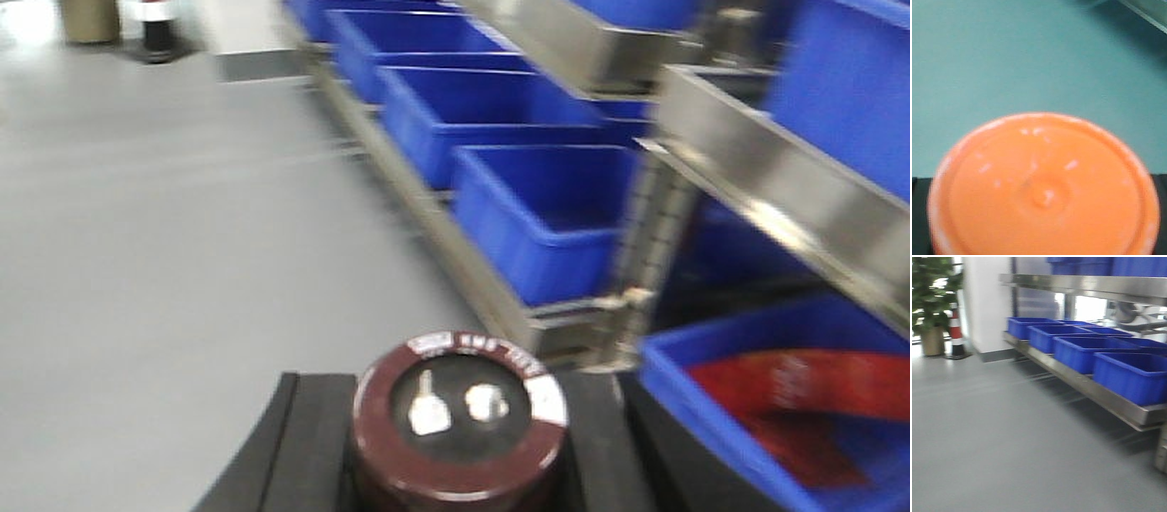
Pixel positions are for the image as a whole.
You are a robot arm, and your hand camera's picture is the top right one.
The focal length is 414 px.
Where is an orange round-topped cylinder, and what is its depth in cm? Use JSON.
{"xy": [1042, 195], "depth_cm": 8.7}
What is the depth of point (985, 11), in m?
1.94
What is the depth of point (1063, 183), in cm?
9.0
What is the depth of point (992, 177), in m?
0.09
